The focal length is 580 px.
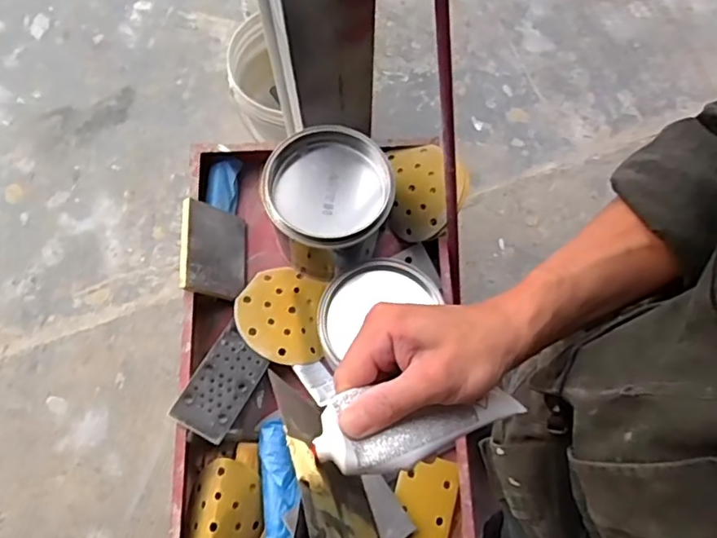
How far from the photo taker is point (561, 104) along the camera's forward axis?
1612mm

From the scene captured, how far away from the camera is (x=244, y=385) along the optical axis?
0.70m

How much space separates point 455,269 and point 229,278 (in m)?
0.29

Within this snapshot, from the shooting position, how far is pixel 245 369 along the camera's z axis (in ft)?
2.33

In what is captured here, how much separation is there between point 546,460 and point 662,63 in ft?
5.08

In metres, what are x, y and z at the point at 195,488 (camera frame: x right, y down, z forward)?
(-0.193, 0.261, 0.694)

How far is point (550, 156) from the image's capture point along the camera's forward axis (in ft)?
5.14

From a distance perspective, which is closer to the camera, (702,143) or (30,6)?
(702,143)

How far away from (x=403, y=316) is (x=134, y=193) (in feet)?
4.43

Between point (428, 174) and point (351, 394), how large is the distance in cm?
48.9

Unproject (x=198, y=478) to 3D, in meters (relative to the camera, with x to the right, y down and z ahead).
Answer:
(-0.192, 0.251, 0.701)

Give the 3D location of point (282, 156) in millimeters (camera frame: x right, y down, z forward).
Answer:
(-91, -134, 697)

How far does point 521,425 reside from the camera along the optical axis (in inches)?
20.05

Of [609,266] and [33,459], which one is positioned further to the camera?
[33,459]

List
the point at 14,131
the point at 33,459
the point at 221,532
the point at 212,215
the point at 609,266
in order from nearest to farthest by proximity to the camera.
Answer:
the point at 609,266 → the point at 221,532 → the point at 212,215 → the point at 33,459 → the point at 14,131

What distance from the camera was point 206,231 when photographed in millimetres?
742

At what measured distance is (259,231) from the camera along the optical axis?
0.82 m

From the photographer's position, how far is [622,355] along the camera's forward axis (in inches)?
13.58

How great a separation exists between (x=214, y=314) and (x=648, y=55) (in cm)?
149.3

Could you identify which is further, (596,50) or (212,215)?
(596,50)

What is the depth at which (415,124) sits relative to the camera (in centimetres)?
159.4

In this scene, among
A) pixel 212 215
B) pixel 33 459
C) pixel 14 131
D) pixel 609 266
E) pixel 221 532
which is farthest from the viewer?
pixel 14 131

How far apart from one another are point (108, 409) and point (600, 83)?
154.3 cm
